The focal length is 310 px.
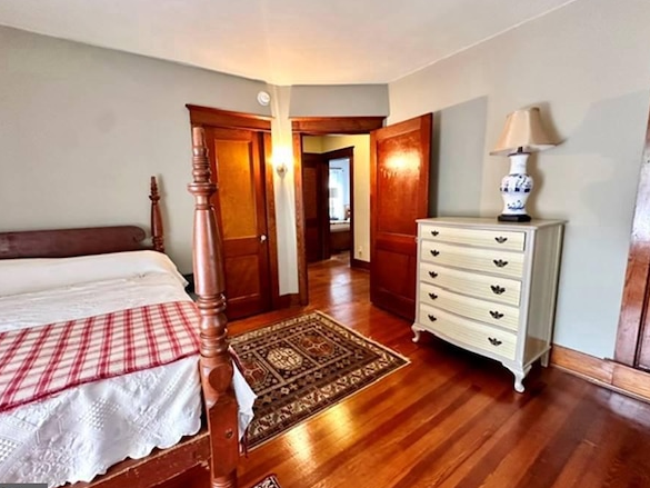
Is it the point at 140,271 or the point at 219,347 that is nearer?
the point at 219,347

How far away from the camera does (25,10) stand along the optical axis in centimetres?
188

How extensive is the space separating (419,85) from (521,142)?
1.38 meters

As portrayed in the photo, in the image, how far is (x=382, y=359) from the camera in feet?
7.89

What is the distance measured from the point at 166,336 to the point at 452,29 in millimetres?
2746

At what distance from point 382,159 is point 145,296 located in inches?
99.9

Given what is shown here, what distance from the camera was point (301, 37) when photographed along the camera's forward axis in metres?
2.31

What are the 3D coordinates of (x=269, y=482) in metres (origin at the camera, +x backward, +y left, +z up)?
(-1.39, 0.25, -1.08)

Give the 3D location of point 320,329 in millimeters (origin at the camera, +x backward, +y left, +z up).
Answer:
(-2955, 46, -822)

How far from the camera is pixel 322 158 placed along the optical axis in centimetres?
577

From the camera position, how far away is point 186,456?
104 cm

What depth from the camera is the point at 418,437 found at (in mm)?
1647

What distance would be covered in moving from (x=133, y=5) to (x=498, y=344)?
319 centimetres

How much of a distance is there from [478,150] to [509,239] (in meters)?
1.02

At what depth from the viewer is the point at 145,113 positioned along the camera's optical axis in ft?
8.40

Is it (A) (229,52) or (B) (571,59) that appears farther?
(A) (229,52)

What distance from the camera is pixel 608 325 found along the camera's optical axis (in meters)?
2.07

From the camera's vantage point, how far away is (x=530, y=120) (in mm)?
2078

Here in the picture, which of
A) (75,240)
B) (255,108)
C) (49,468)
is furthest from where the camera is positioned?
(255,108)

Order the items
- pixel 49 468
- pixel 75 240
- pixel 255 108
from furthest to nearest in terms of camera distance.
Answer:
pixel 255 108 → pixel 75 240 → pixel 49 468

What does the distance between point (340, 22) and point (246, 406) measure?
2384mm

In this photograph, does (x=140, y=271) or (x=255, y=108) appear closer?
(x=140, y=271)

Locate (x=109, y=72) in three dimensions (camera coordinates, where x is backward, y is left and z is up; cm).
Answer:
(-239, 171, 135)
